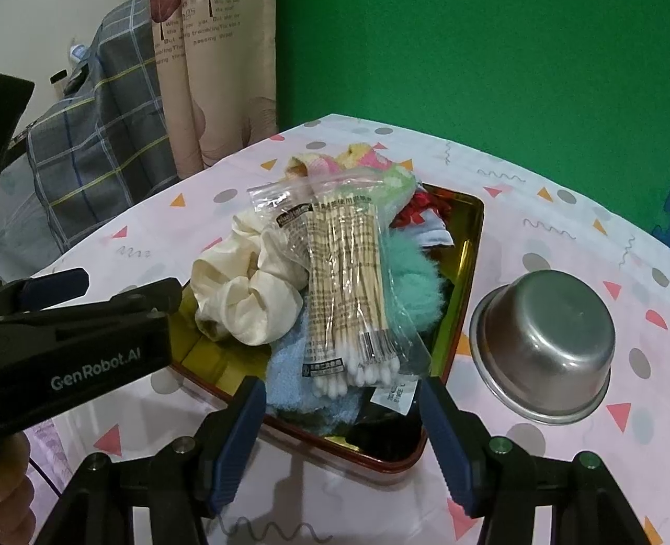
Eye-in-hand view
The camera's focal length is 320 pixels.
The estimated depth of the point at (213, 310) from the camera is 173 mm.
The estimated depth of the point at (149, 294) from the camera is 130 mm.
The estimated depth of the point at (601, 312) from the camera is 169 mm.
The estimated depth of the point at (462, 100) from the camera is 420 mm.
